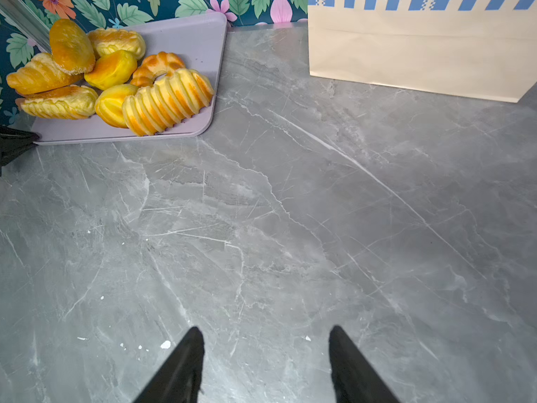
Q: How long is the croissant located at [164, 102], measured along its longest visible side? A rough figure will do.
A: From one end to the other, the croissant located at [164, 102] is roughly 146 mm.
Q: distance camera the croissant-like pastry located at [40, 76]
A rough figure will do.
A: The distance between the lens and the croissant-like pastry located at [40, 76] is 413 mm.
